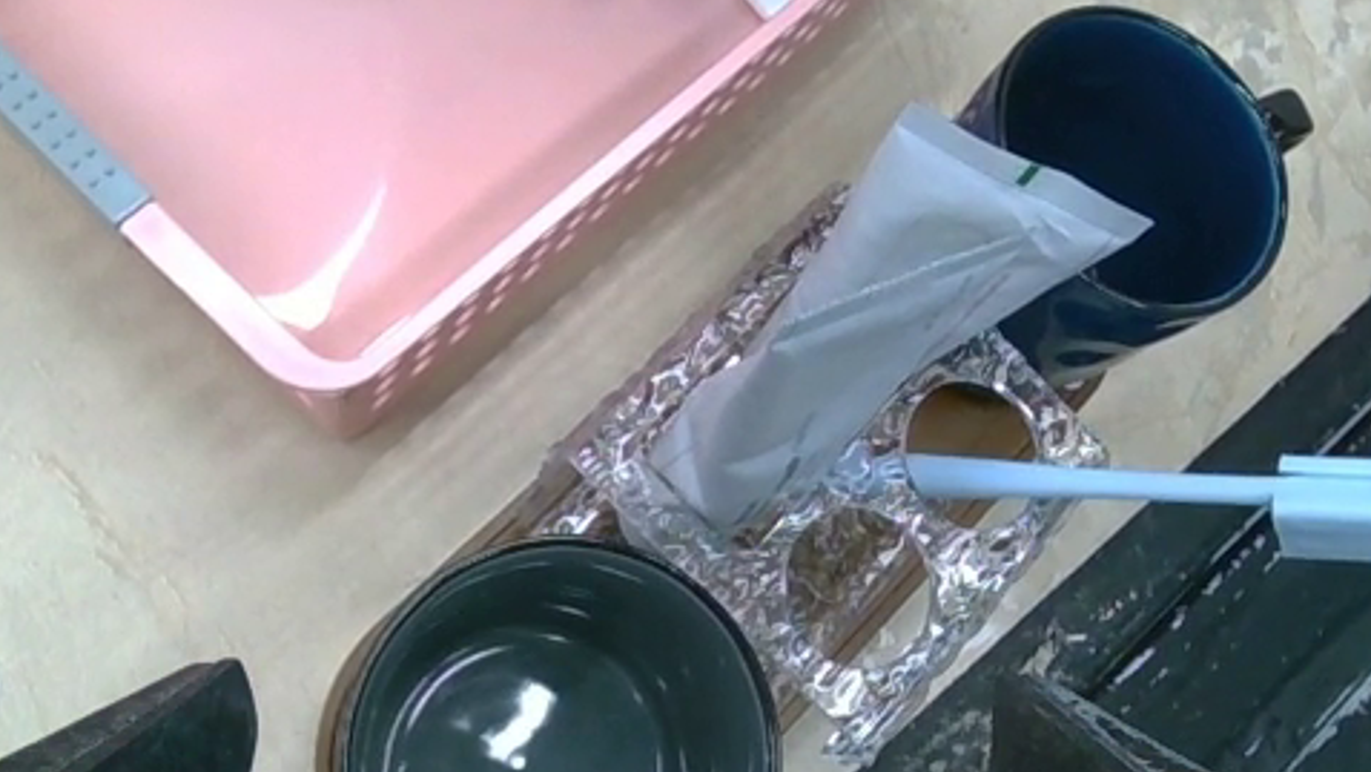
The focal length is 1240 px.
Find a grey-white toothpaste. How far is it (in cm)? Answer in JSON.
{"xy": [881, 311], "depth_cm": 20.8}
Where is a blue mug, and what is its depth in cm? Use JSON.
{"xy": [1140, 153], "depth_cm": 36.4}
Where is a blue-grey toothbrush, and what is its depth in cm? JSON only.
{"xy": [1140, 483], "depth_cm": 27.7}
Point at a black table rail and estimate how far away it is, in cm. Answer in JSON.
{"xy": [1283, 655], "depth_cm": 42.6}
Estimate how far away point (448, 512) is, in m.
0.371
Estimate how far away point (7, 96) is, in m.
0.282
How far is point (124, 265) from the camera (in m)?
0.364
